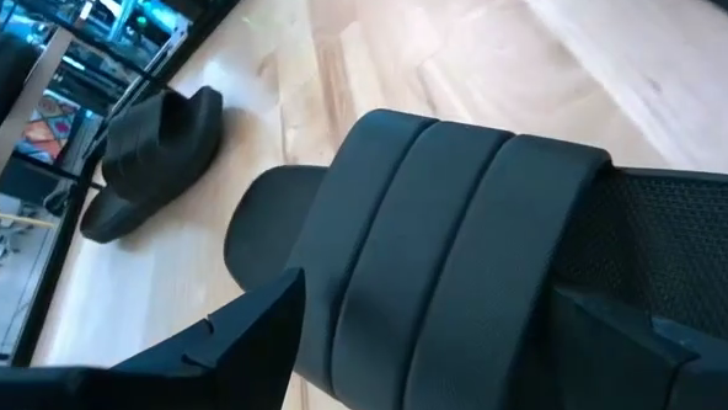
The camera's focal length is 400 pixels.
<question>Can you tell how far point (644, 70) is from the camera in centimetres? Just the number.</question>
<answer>14.7</answer>
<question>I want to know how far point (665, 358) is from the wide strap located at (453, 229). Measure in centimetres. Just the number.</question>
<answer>5.4</answer>
